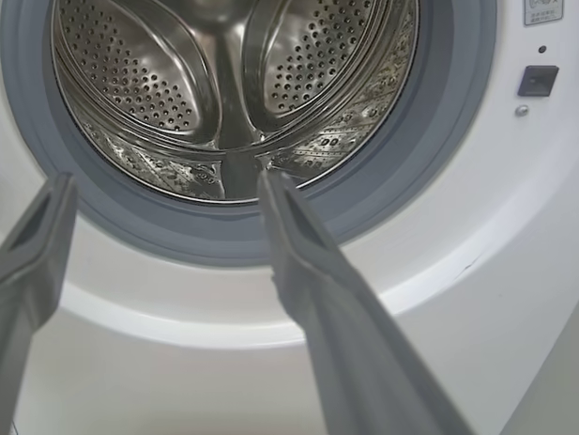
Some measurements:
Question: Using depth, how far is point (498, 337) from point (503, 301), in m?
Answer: 0.049 m

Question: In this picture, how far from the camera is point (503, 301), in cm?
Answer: 46.4 cm

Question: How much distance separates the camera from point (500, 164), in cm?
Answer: 40.1 cm

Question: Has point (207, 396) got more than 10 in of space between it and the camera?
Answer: yep

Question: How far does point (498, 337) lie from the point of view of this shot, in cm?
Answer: 49.5 cm

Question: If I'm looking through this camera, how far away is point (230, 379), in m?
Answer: 0.479 m

